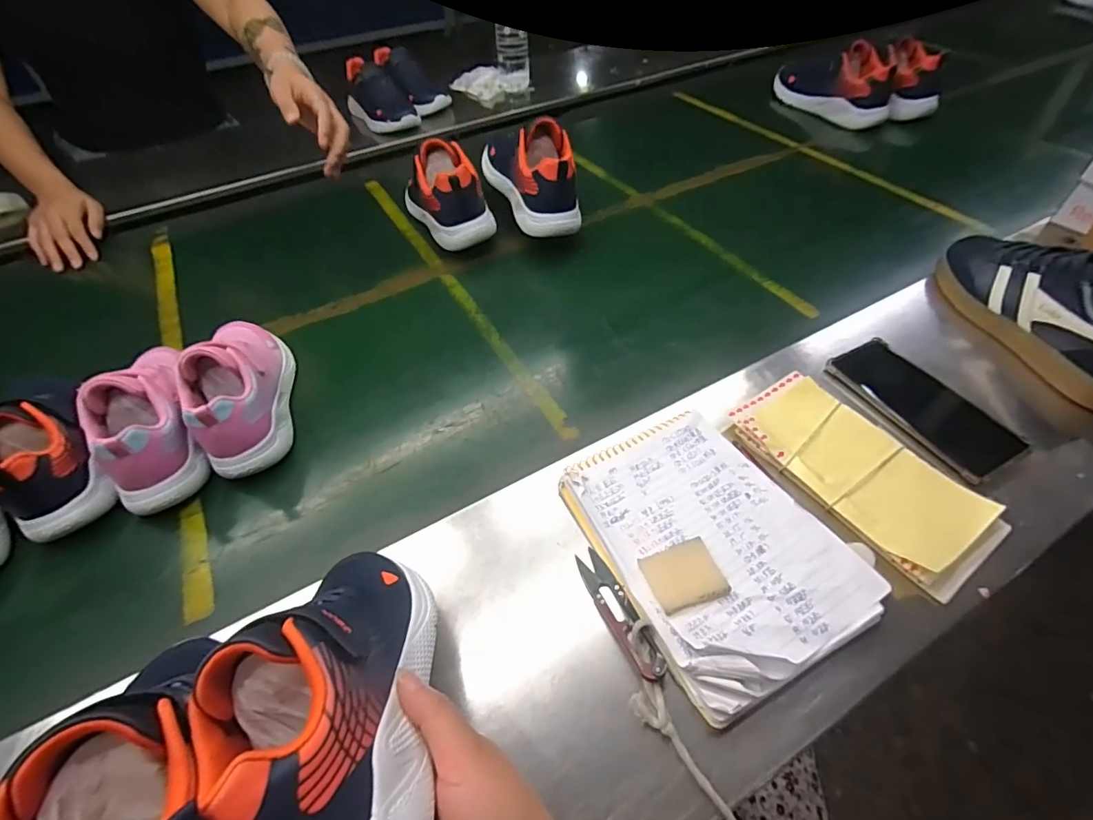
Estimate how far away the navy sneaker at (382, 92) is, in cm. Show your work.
Edges: (348, 59), (410, 129)
Actual size across the view ≈ 17.8 cm
Size in pixels = √((410 − 348)² + (129 − 59)²) = 94 px
Focal length ≈ 500 px
Depth = focal length × actual size / size in pixels = 500 × 17.8 / 94 = 94.7 cm
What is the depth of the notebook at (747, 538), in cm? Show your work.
Edges: (636, 435), (800, 674)
Actual size across the view ≈ 23.1 cm
Size in pixels = √((800 − 636)² + (674 − 435)²) = 290 px
Depth = focal length × actual size / size in pixels = 500 × 23.1 / 290 = 39.8 cm
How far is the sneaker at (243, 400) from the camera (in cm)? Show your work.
Edges: (236, 320), (236, 479)
Actual size across the view ≈ 16.5 cm
Size in pixels = 479 − 320 = 159 px
Depth = focal length × actual size / size in pixels = 500 × 16.5 / 159 = 51.9 cm
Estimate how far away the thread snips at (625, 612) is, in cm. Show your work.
Edges: (579, 557), (658, 682)
Actual size across the view ≈ 10.8 cm
Size in pixels = √((658 − 579)² + (682 − 557)²) = 148 px
Depth = focal length × actual size / size in pixels = 500 × 10.8 / 148 = 36.5 cm
